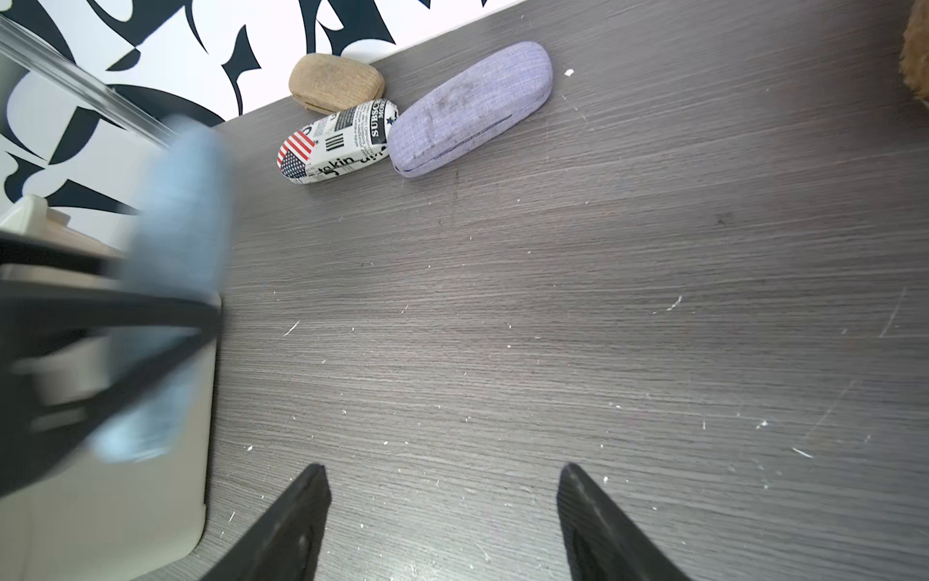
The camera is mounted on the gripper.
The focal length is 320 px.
gripper advance to level with the lilac case at <488, 98>: 0.25 m
the lilac case at <488, 98> horizontal offset from tool tip: Right by 0.03 m
